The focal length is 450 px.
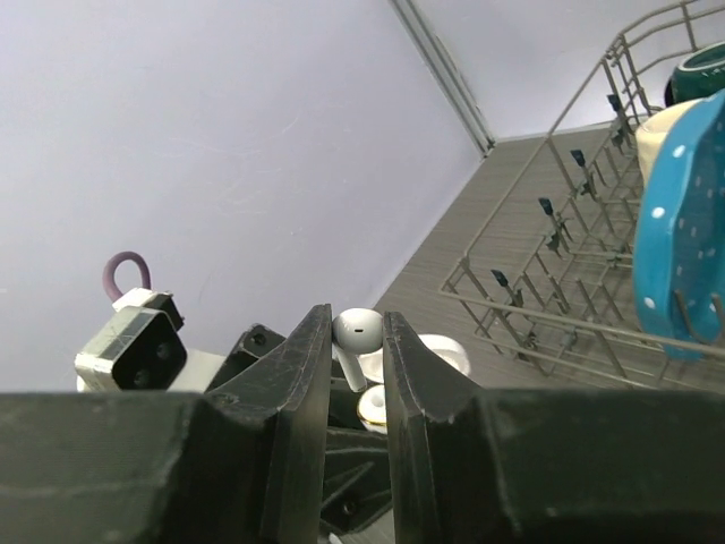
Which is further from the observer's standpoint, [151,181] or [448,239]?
[448,239]

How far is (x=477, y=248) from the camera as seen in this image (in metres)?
0.68

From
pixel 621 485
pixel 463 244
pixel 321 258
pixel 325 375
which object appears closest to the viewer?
pixel 621 485

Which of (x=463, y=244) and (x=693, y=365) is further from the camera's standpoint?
(x=463, y=244)

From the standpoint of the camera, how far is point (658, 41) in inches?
22.31

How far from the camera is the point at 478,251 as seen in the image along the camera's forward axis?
67.8 centimetres

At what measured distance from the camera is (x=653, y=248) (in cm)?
26.2

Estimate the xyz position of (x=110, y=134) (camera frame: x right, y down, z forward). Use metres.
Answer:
(-0.331, -0.179, 0.573)

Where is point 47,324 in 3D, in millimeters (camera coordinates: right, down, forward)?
(-409, 69, 566)

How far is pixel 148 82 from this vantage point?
58.8 cm

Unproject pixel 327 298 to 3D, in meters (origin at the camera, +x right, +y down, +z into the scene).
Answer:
(-0.064, 0.048, 0.785)

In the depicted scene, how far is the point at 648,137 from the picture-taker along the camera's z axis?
431mm

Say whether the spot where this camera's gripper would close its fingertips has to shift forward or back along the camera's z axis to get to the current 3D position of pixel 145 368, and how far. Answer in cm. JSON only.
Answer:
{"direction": "forward", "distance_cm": 6.4}

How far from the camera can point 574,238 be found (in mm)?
576

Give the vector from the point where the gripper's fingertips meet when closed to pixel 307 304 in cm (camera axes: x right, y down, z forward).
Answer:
(-9.5, 3.8, 61.4)

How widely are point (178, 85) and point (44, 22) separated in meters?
0.15

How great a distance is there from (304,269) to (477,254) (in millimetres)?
285

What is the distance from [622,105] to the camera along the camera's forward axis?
21.12 inches

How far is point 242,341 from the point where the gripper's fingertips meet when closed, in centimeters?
11.0

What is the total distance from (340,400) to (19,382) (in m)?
0.55

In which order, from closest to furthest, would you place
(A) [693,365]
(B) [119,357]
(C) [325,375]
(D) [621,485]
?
1. (D) [621,485]
2. (C) [325,375]
3. (B) [119,357]
4. (A) [693,365]

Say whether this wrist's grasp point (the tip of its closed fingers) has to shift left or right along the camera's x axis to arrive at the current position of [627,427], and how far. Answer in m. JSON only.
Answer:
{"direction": "right", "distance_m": 0.022}

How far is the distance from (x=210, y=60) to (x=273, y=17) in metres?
0.12

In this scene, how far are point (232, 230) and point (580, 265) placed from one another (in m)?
0.49

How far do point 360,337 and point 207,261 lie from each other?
1.872 feet

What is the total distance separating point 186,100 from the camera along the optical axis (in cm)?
61.7

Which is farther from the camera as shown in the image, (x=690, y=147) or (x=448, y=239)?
(x=448, y=239)
